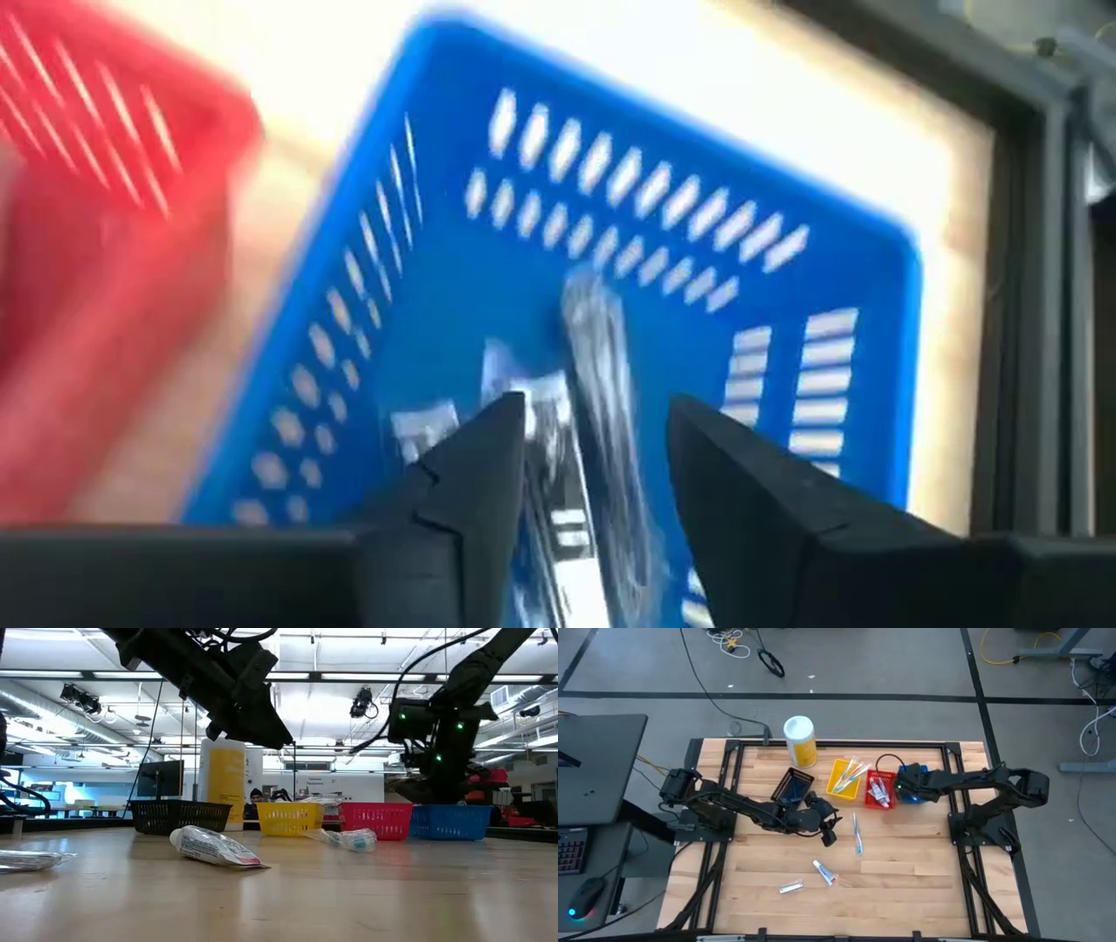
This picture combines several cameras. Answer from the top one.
The straight-line distance between the gripper tips and the blue tray at (698, 230) is 5.1 cm.
